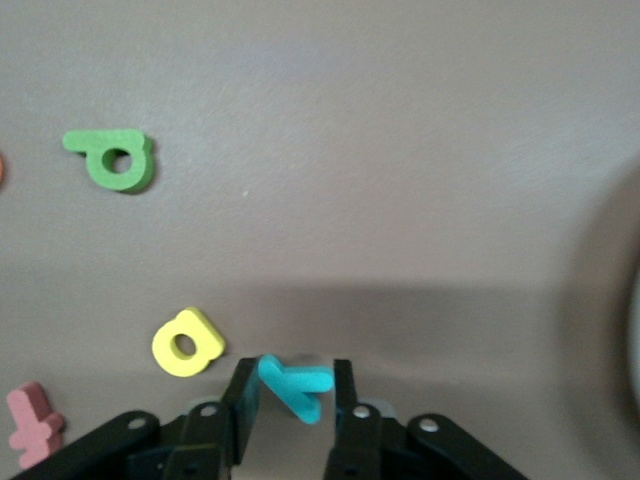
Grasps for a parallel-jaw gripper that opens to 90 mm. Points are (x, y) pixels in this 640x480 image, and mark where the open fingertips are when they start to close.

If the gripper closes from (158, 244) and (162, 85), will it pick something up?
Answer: No

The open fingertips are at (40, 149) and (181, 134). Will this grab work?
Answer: Yes

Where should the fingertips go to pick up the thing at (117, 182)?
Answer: [[110, 107], [115, 219]]

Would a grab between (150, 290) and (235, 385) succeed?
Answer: Yes

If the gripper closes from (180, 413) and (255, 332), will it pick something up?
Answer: No

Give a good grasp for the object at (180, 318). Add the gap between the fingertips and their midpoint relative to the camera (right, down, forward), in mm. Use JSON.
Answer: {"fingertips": [[147, 381], [228, 304]], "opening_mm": 48, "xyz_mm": [-58, 44, 166]}

